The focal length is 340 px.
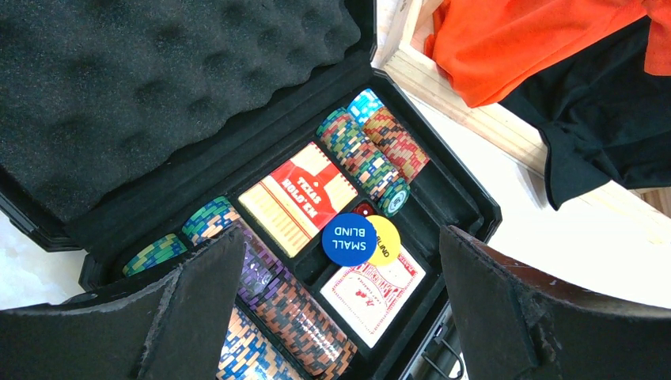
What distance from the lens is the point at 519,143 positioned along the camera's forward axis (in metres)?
0.466

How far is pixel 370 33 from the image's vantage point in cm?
34.4

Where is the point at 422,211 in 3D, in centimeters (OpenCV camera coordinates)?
(8.5, 2.3, 35.8)

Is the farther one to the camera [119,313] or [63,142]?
[63,142]

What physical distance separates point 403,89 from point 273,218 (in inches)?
10.01

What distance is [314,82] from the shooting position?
0.306 meters

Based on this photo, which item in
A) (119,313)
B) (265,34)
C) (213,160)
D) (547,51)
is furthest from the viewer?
(547,51)

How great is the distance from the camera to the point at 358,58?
0.337 meters

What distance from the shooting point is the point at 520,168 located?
0.494m

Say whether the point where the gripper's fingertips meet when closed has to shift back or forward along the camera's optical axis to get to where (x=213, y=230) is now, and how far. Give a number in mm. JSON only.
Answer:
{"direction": "forward", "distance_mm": 91}

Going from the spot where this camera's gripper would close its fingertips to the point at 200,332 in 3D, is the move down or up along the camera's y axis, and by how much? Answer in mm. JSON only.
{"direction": "down", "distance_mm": 24}

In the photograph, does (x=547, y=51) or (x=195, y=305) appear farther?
(x=547, y=51)

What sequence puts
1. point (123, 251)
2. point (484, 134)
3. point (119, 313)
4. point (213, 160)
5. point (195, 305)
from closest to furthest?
1. point (119, 313)
2. point (195, 305)
3. point (123, 251)
4. point (213, 160)
5. point (484, 134)

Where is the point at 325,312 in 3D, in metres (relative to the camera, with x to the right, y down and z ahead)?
(-0.012, 0.095, 0.267)

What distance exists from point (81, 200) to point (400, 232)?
26.5 centimetres

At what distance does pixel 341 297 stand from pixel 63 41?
0.244 m

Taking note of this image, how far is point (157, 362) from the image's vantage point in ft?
0.260

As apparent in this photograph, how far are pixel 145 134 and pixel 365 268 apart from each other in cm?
19.9

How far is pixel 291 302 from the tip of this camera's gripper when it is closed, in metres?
0.120

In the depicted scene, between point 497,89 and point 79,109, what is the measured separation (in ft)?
1.144

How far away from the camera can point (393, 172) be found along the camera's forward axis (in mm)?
329

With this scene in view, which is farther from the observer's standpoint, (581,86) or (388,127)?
(581,86)

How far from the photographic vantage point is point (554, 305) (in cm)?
6.9

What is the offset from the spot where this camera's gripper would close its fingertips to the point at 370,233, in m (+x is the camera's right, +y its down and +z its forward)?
(0.026, 0.020, 0.155)

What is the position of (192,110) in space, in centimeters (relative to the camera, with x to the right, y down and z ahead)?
(-10.5, -5.6, 24.0)

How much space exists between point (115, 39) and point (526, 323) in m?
0.231

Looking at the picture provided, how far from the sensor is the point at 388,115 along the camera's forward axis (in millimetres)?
352
